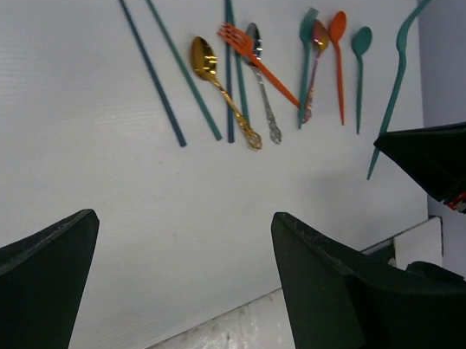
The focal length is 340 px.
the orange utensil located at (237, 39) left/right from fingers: 5.5cm right
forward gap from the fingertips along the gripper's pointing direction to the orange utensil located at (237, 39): 32.2cm
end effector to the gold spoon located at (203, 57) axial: 27.4cm
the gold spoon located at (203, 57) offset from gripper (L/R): 1.1cm right
